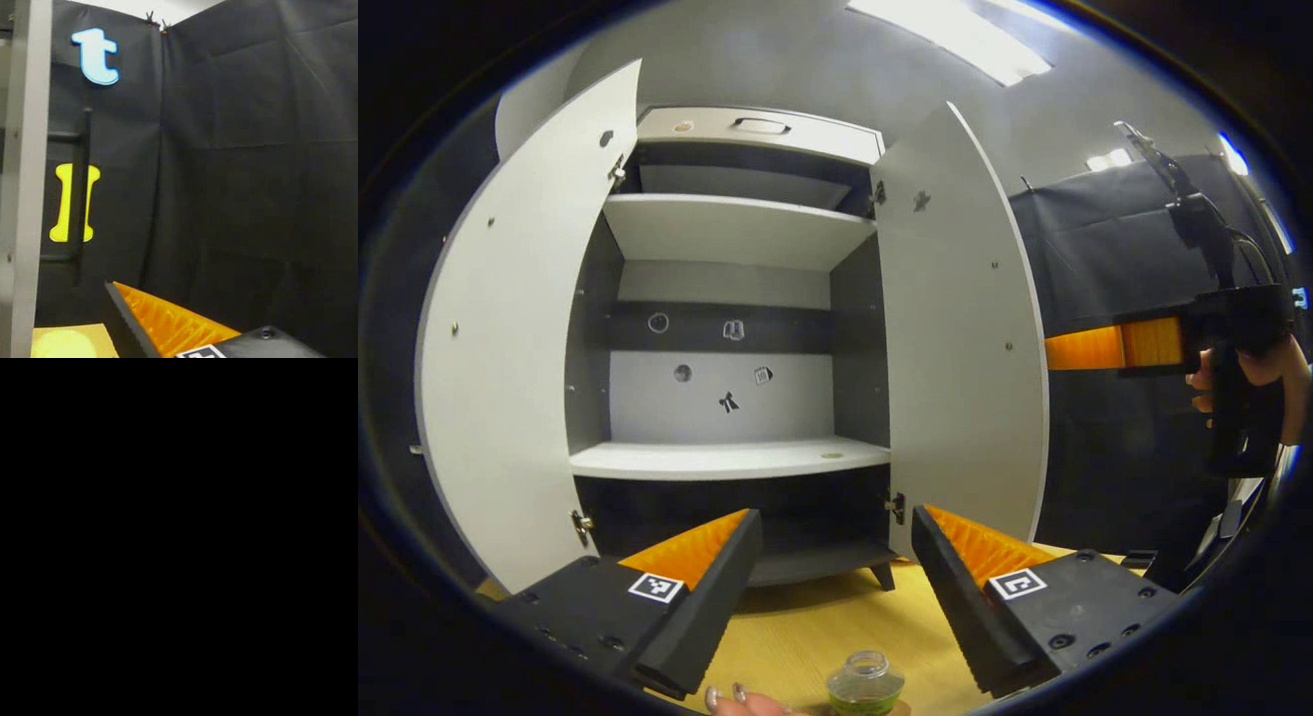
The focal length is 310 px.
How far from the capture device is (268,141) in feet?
3.022

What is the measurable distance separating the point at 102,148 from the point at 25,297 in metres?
0.952

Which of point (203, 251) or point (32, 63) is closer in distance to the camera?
point (32, 63)

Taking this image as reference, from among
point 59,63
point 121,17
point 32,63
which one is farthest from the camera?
point 121,17

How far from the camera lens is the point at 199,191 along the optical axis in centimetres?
107.2

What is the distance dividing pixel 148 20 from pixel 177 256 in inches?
44.47

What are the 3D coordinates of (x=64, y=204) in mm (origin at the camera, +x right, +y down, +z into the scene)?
(-401, 109, 1000)

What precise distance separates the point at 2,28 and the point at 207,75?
29.70 inches

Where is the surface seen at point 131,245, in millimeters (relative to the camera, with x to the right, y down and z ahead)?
(-173, 298, 1157)

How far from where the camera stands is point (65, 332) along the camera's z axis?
683 millimetres

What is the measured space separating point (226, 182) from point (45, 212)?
637mm

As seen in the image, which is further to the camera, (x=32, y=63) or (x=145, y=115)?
(x=145, y=115)

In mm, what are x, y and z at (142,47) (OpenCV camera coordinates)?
(-108, -620, 1164)

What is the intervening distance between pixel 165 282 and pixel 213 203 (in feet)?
1.276

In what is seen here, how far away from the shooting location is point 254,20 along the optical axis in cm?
93.9

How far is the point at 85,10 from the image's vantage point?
1.024 m

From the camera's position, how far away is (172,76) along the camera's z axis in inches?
46.81

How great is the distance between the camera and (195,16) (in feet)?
3.681

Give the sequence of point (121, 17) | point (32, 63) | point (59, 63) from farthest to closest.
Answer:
point (121, 17)
point (59, 63)
point (32, 63)

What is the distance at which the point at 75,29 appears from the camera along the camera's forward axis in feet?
3.237

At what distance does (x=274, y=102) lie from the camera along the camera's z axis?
0.906 m

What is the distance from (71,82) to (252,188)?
74.7 cm
